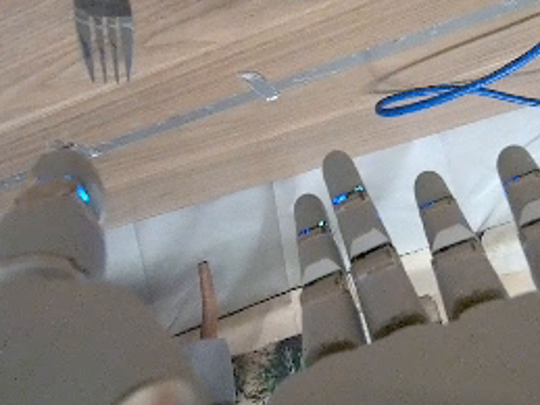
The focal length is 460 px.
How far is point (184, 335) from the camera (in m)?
0.67
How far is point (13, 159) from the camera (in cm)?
36.9
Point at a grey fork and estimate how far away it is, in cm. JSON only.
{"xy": [105, 28], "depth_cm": 23.7}
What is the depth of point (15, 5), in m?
0.21
